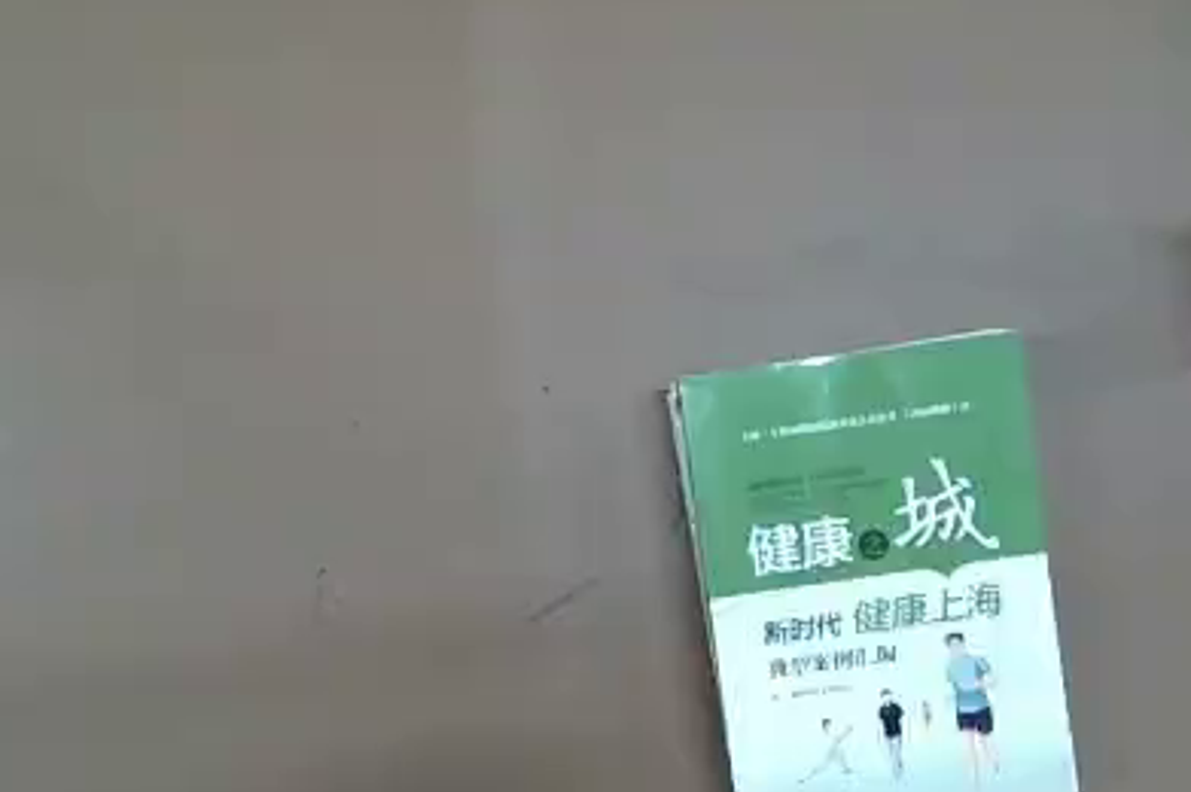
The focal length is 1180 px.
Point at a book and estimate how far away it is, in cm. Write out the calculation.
Position in the image: (860, 485)
Endpoints: (707, 608), (1046, 566)
Apparent size = √((1046 - 707)² + (608 - 566)²) = 342 px
Physical size ≈ 17.2 cm
Depth = focal length × physical size / apparent size = 1180 × 17.2 / 342 = 59.3 cm
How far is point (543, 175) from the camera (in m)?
0.630
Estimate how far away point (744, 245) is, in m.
0.631
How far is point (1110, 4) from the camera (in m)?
0.627
